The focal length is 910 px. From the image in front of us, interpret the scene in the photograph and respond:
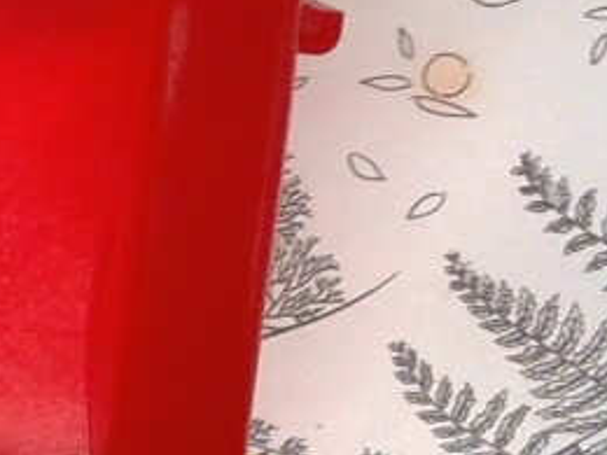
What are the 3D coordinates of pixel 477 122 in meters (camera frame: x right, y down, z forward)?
(0.028, -0.017, 0.154)

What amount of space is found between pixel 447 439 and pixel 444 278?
0.030 m

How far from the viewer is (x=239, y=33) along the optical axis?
0.206 ft

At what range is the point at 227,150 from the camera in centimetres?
6.5

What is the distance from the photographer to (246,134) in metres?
0.065

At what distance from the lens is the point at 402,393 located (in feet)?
0.546

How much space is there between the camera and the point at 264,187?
6.6 cm

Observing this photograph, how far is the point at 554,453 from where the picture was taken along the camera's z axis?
17.4cm

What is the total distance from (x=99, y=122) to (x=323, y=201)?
4.1cm

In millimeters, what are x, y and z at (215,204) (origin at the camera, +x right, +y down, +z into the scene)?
(-6, -2, 66)

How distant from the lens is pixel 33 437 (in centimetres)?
14.6

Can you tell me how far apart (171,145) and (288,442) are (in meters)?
0.111

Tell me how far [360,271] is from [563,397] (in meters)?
0.043

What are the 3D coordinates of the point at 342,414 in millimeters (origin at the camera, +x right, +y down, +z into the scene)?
(6, 32, 166)

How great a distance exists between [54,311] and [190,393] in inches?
3.04

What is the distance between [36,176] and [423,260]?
2.61 inches

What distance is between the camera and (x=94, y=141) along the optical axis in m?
0.134

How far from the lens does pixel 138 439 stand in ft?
0.228
